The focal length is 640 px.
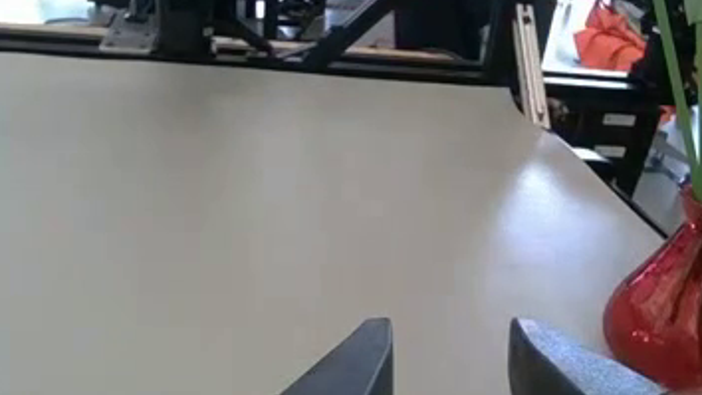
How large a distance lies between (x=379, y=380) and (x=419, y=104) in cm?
64.5

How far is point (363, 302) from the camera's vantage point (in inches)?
14.65

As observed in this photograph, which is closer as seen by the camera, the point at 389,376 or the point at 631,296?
the point at 389,376

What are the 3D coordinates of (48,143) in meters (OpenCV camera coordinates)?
(-0.233, -0.040, 0.518)

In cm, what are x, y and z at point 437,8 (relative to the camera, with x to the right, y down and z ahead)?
(11.0, -23.6, 82.3)

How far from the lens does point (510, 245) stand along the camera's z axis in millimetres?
451

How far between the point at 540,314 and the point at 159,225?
0.818 ft

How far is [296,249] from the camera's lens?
1.369 feet

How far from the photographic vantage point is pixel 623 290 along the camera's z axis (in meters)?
0.335

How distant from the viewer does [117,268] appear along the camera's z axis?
0.379 m

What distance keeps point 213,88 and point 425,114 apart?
0.724 feet

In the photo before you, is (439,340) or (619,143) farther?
(619,143)

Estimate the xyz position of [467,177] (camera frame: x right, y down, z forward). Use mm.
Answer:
(100, -16, 547)

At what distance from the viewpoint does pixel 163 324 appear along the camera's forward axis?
33.8 cm

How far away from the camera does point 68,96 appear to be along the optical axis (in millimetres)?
614

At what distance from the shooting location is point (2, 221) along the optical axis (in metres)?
0.413

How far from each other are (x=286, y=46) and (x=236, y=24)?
6.1cm

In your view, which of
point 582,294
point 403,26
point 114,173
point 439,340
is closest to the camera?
point 439,340

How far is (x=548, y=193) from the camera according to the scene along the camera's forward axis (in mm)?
540

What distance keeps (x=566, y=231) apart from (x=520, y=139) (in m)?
0.189

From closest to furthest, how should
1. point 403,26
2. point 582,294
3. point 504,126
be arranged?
point 582,294
point 504,126
point 403,26

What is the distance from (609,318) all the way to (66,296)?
294 millimetres

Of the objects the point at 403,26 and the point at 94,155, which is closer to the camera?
the point at 94,155
